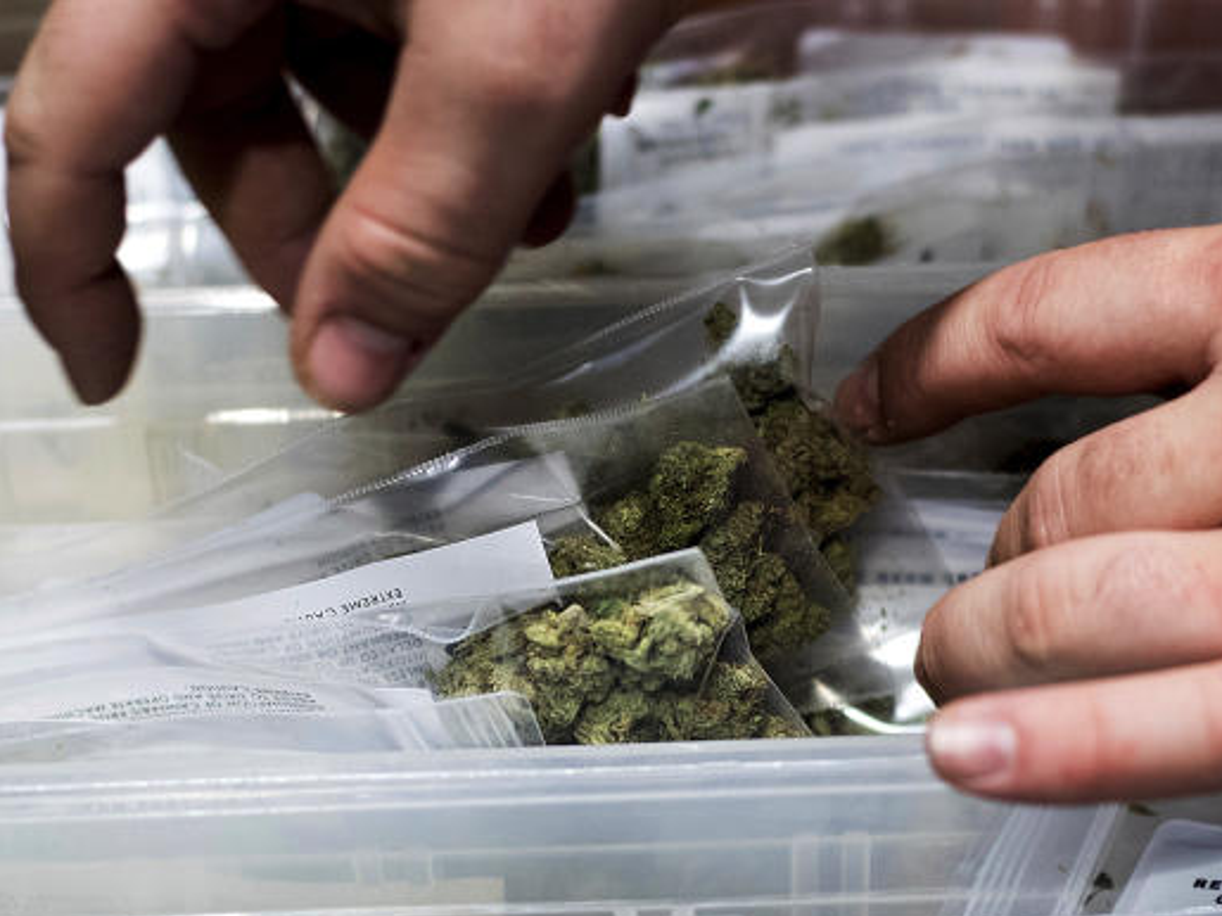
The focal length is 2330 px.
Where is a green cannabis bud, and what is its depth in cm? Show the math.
Position in the image: (622, 668)
Endpoints: (452, 653), (765, 682)
Size in the image = sqrt((765 - 452)^2 + (682 - 653)^2) = 314 px
True size ≈ 4.2 cm
Distance = focal length * true size / size in the image = 2330 * 4.2 / 314 = 31.2 cm
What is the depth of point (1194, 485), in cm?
28.6
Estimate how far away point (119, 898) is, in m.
0.305
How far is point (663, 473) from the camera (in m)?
0.320
